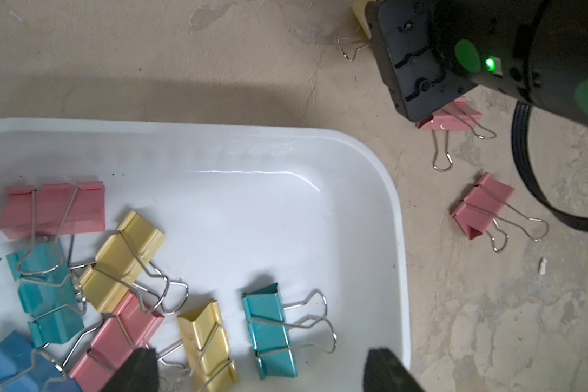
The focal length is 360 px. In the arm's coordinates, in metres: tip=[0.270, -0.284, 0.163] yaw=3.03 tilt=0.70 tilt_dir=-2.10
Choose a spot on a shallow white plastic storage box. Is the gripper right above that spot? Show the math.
Shallow white plastic storage box: pixel (394, 240)
Where the gripper would land: (193, 281)
Offset right in the image ≈ 0.106 m
Offset up in the image ≈ 0.025 m
Image right, in the arm's axes = (cos(yaw), sin(yaw)) = (cos(3.03), sin(3.03)) = (-0.994, 0.111)
Image up, in the arm's axes = (-sin(yaw), cos(yaw)) = (-0.111, -0.994)
Move = offset right × image right + offset up × image up = 0.106 × (-0.994, 0.111) + 0.025 × (-0.111, -0.994) = (-0.108, -0.013) m
Target = tip + move = (0.270, -0.284) + (-0.108, -0.013) = (0.162, -0.297) m
Distance to move = √((-0.108)² + (-0.013)²) = 0.109 m
Lined up (within 0.02 m)? 0.109 ≥ 0.02, so no
